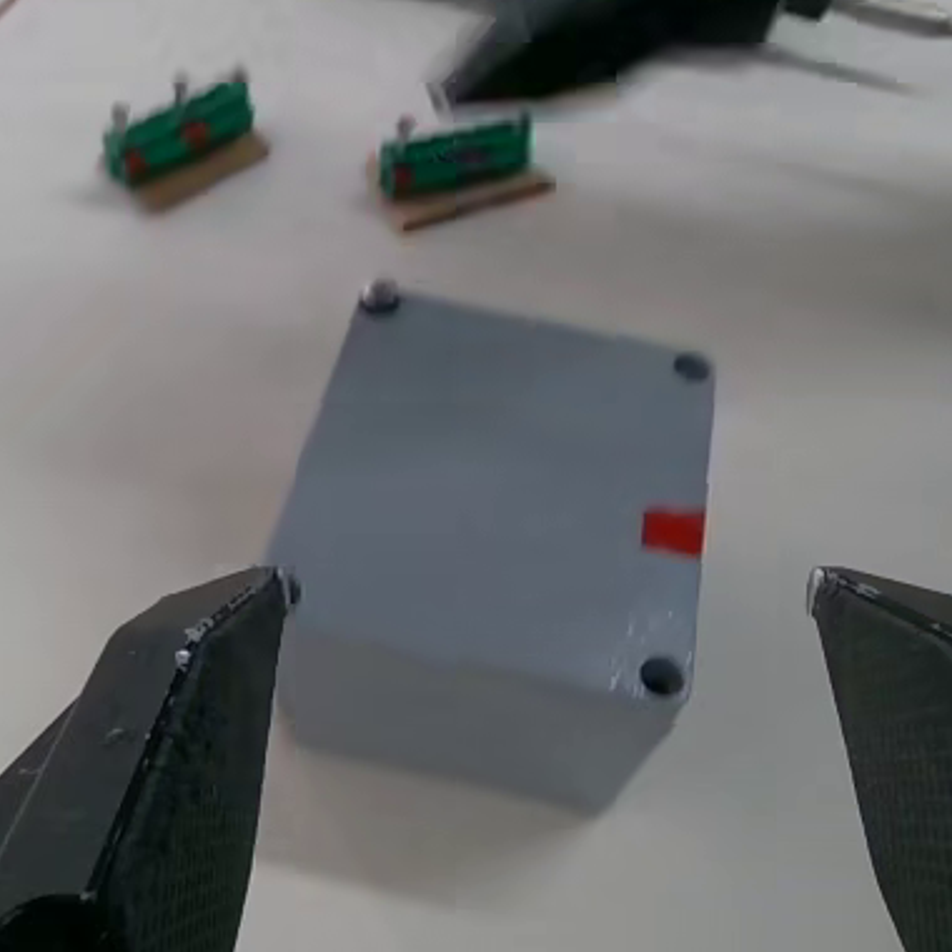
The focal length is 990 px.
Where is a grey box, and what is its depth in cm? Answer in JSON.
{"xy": [492, 630], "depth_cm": 15.7}
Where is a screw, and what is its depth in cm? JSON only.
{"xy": [382, 296], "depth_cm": 19.2}
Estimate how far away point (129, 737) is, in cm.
6.4
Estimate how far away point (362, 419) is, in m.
0.18
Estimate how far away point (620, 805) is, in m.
0.20
